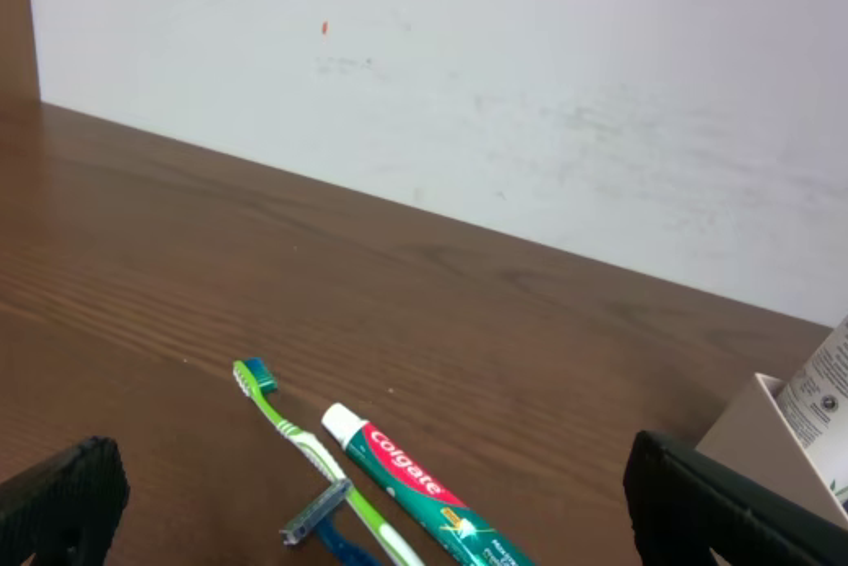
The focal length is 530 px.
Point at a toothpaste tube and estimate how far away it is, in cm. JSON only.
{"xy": [400, 477], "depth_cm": 27.6}
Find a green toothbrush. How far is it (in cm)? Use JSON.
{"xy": [255, 379], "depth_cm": 32.7}
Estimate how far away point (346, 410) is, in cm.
31.0
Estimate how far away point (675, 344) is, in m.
0.483
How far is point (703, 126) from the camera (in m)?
0.518
